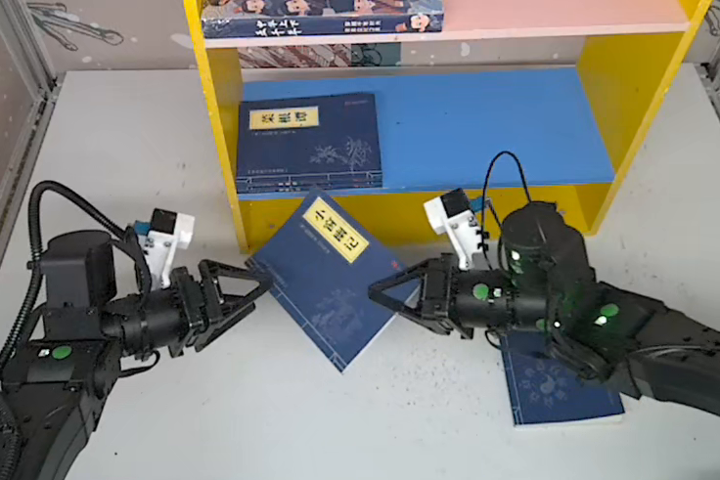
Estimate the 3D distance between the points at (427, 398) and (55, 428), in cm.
48.1
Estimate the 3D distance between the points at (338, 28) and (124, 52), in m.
0.66
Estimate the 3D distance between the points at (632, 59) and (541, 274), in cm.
28.5
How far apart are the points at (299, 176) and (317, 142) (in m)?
0.06
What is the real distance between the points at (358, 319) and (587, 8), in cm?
39.9
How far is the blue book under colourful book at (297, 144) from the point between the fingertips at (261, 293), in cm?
22.5
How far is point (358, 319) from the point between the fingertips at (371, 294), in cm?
2.9
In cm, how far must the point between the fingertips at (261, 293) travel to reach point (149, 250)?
12.8
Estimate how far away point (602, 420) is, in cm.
84.6
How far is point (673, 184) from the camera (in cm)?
108.2
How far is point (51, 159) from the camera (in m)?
1.13
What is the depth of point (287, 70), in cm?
124.9
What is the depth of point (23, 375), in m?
0.58
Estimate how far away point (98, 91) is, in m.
1.24
